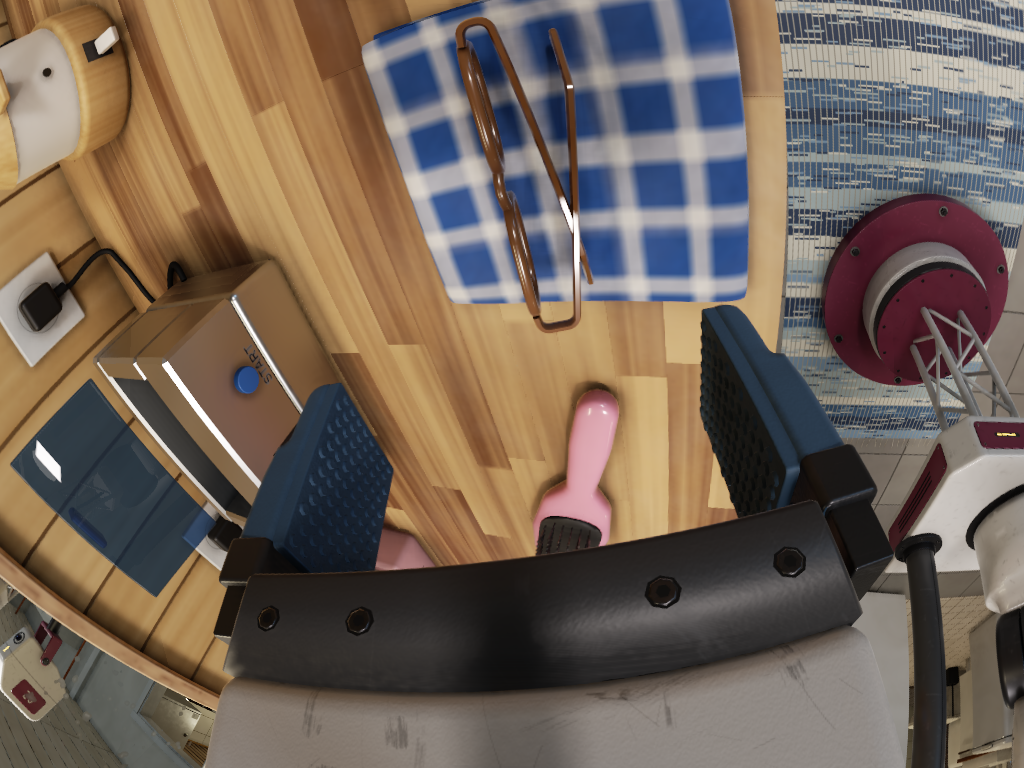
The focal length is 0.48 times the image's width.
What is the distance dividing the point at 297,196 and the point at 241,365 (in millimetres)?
114

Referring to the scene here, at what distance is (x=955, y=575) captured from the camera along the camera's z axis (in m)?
1.572

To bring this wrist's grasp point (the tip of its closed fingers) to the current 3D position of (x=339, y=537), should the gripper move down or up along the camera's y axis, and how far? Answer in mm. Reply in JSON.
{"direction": "down", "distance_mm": 33}

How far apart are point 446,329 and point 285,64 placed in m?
0.189

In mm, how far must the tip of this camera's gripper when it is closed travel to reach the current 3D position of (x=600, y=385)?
171

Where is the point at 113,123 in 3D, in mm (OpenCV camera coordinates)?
(-298, -195, 240)

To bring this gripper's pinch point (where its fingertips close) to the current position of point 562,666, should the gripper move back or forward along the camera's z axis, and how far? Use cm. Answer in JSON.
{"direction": "back", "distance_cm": 7.9}

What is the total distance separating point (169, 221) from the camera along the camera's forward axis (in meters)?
0.317

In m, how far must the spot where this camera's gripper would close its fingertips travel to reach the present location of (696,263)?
0.125

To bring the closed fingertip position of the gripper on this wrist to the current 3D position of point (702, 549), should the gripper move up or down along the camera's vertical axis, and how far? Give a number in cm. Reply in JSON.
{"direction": "down", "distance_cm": 1.8}

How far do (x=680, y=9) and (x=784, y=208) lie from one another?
98mm

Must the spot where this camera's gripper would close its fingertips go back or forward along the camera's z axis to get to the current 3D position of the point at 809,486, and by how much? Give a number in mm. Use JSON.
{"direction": "back", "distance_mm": 62}

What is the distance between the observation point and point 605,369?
28.4 centimetres

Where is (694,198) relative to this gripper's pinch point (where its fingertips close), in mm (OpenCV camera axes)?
(74, -83, 56)

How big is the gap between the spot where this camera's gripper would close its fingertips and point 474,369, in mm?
192

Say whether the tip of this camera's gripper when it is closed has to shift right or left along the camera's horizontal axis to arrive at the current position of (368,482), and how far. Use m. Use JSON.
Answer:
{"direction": "left", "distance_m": 0.044}

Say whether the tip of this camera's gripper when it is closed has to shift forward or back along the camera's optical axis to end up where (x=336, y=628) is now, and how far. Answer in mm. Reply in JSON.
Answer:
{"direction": "back", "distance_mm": 68}

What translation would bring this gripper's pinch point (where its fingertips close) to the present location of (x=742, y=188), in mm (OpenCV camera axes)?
(93, -87, 47)

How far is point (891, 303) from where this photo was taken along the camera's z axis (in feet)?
2.771

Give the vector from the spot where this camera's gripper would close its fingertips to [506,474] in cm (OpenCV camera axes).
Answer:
(-0.9, 7.0, 26.3)
